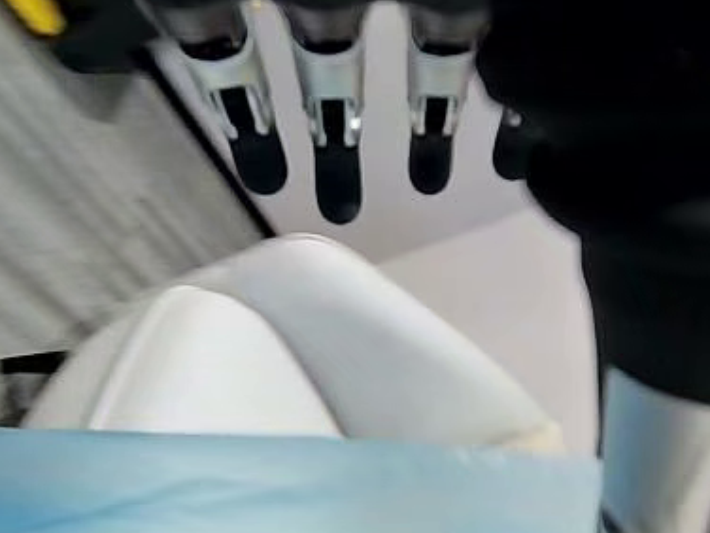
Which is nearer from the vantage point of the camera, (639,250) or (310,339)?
(639,250)

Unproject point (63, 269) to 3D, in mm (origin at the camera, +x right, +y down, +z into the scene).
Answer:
(-498, 8, 1029)

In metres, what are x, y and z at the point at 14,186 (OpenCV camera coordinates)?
(-0.551, -0.127, 0.991)

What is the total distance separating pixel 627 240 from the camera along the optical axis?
51 millimetres

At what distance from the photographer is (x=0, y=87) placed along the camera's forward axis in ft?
3.31

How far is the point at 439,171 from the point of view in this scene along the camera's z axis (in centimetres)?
19.4

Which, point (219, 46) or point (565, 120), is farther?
point (219, 46)

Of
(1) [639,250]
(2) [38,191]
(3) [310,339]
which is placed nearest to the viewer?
(1) [639,250]

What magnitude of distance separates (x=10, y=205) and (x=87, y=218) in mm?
134

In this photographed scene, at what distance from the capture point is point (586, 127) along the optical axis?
5.1cm

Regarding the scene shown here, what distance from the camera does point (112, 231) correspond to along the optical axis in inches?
44.67

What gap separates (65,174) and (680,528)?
1.17m

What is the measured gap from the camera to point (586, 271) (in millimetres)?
61

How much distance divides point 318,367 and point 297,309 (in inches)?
3.89

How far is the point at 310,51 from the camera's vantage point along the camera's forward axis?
131 mm

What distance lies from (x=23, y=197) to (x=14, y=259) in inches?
4.39

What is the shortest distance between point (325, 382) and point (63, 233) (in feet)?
1.84

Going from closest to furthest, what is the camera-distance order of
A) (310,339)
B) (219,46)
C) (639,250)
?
1. (639,250)
2. (219,46)
3. (310,339)

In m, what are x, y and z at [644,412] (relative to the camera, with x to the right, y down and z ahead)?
(0.032, 0.016, 0.059)

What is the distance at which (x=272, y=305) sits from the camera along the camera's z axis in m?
0.76

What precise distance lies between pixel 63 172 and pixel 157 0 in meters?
1.11

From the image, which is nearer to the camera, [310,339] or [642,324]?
[642,324]

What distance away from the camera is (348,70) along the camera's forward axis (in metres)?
0.14
